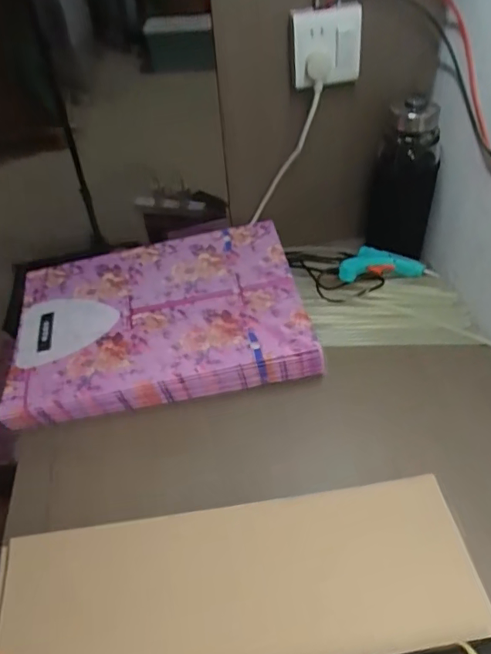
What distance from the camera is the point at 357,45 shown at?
2.153 feet

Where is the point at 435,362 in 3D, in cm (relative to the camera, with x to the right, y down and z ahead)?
(25.0, 4.7, 68.2)

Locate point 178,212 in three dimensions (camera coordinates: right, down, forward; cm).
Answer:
(-24.0, -41.2, 187.4)

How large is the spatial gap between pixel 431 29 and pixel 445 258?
0.316 metres

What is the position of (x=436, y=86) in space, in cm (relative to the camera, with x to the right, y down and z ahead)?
(26.8, -33.7, 72.8)

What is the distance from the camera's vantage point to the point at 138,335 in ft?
2.324

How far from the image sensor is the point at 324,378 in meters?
0.676

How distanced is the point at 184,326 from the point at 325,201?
34.0 centimetres

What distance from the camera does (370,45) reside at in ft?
2.147

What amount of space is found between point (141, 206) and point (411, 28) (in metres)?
1.403

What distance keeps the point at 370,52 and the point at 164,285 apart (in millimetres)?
412

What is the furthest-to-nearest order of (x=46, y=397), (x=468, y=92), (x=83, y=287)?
(x=83, y=287) → (x=468, y=92) → (x=46, y=397)

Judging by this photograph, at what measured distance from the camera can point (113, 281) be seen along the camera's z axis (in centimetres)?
78.1

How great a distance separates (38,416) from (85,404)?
58 mm

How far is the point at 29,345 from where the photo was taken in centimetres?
71.8

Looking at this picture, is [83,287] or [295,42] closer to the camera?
[295,42]

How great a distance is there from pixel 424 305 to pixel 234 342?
288 mm

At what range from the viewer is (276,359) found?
0.631m

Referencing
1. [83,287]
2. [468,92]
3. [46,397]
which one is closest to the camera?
[46,397]

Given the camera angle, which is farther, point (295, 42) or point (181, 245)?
point (181, 245)

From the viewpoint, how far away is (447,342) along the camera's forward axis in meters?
0.696

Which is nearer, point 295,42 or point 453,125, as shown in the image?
point 295,42

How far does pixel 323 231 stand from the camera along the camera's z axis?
915mm
